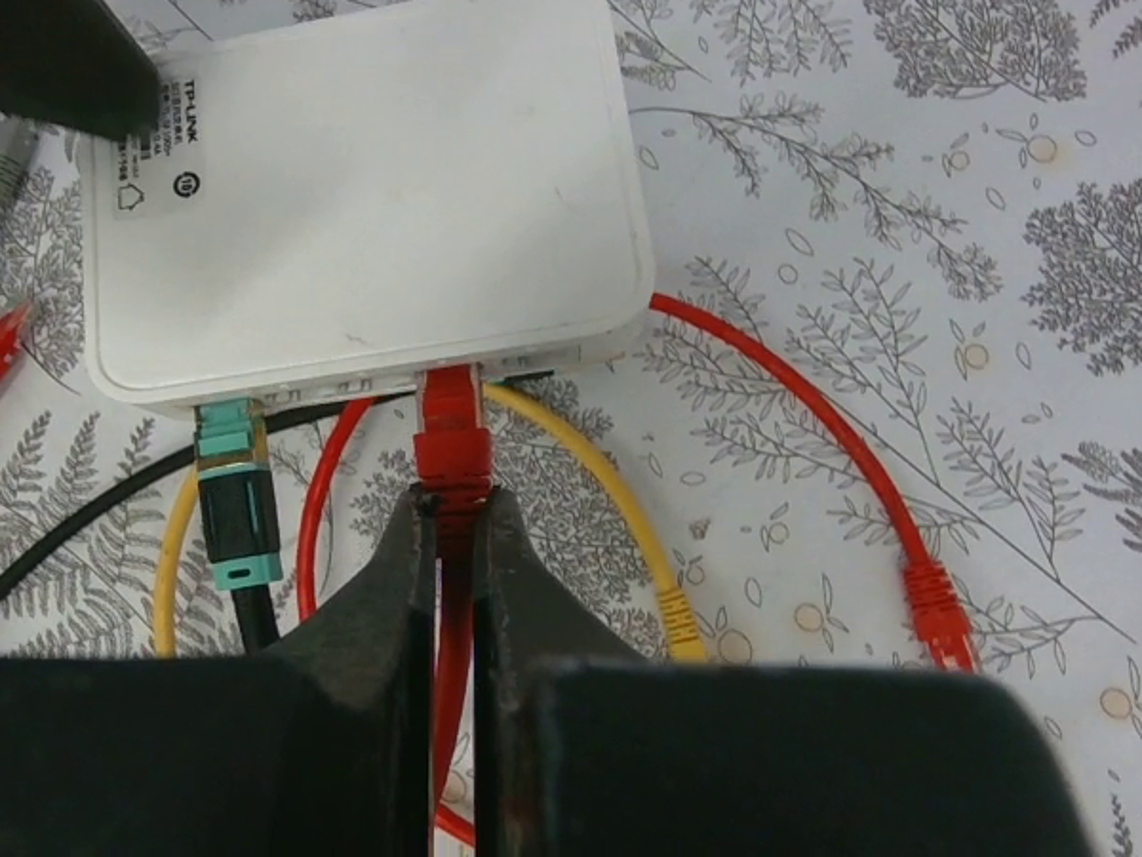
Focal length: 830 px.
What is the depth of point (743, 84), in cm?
27.5
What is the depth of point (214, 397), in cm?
14.4
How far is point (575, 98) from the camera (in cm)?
14.0
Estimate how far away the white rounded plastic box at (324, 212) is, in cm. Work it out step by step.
Actual size ≈ 10.0 cm
Edge pixels: (81, 255), (636, 157)
Size in the image = √((636 - 81)² + (255 - 157)²) = 564 px
Depth = focal length × actual size / size in the image = 830 × 10.0 / 564 = 14.7 cm
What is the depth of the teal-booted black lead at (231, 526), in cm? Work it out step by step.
Actual size ≈ 1.3 cm
Edge pixels: (202, 530), (276, 521)
Size in the image = √((276 - 202)² + (530 - 521)²) = 75 px
Depth = focal length × actual size / size in the image = 830 × 1.3 / 75 = 14.4 cm
